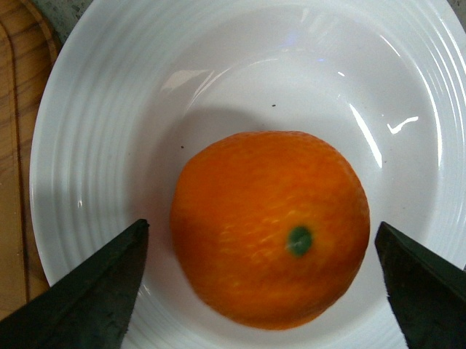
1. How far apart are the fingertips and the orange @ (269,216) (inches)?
0.8 inches
